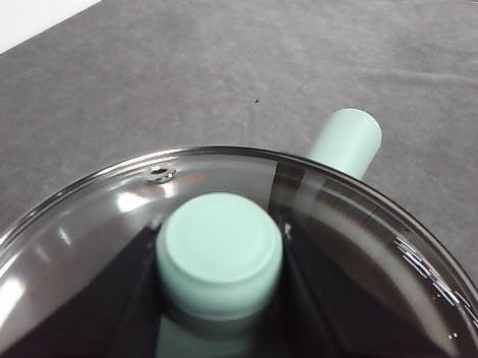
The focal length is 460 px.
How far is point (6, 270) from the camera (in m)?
0.153
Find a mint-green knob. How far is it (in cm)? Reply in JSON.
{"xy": [220, 245], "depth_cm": 10.9}
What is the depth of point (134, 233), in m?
0.174
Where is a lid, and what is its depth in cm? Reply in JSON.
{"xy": [62, 243], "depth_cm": 16.6}
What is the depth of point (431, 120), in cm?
44.7
